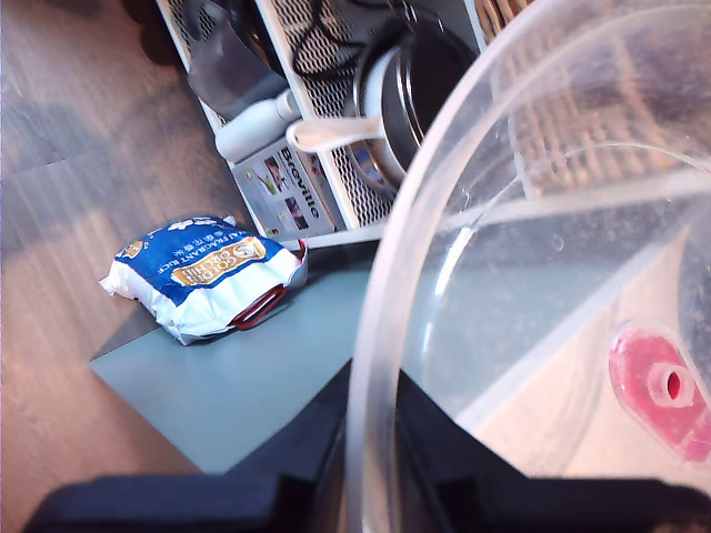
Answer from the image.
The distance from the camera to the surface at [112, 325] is 40 in.
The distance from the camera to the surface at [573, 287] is 7 in.
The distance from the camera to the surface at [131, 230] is 41 in.
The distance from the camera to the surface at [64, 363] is 38 in.
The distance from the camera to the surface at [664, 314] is 8 in.
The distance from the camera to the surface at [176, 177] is 43 in.
